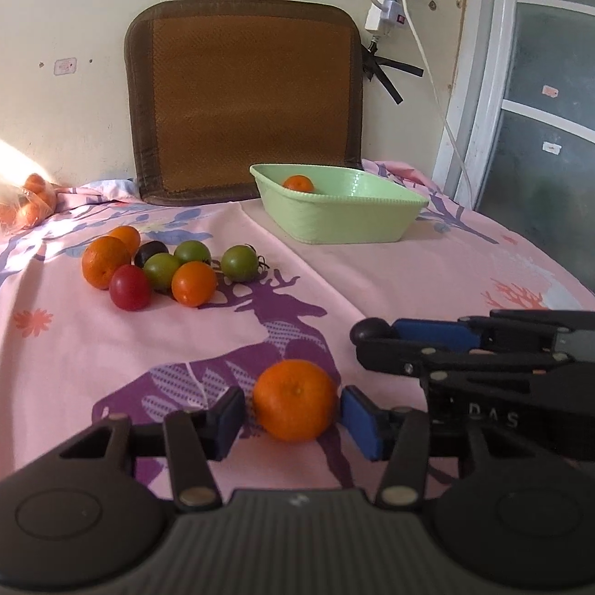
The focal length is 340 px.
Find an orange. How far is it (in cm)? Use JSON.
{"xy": [295, 399], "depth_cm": 13.7}
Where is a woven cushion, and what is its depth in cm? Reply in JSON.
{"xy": [244, 100], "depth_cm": 44.1}
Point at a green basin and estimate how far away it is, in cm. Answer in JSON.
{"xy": [336, 219], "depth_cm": 31.3}
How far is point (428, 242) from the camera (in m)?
0.385
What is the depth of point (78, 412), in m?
0.143
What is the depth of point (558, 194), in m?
0.483
